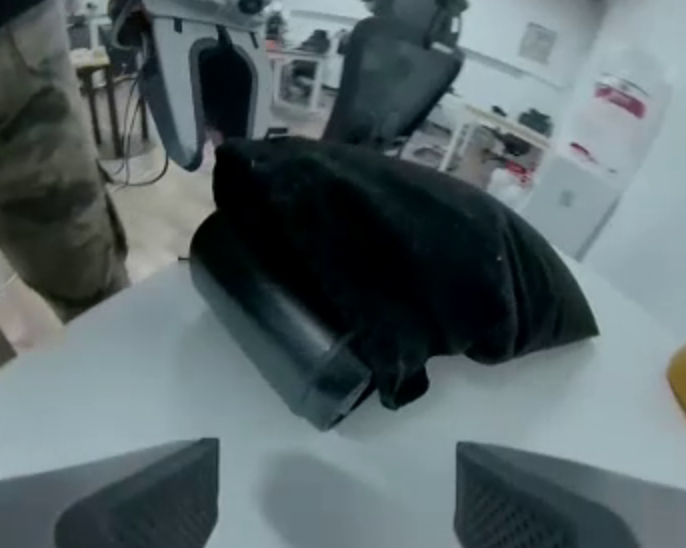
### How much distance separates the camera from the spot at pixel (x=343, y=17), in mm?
The spot at pixel (x=343, y=17) sits about 3525 millimetres away.

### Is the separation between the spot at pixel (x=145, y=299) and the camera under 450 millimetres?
Yes.

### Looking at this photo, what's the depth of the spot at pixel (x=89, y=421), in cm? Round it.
The spot at pixel (x=89, y=421) sits about 12 centimetres away.

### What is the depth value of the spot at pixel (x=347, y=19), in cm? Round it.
The camera is 352 centimetres from the spot at pixel (x=347, y=19).

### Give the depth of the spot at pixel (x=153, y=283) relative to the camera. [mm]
193 millimetres or so.

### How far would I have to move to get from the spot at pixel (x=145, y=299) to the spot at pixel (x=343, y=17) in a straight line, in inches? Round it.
Close to 194 inches.

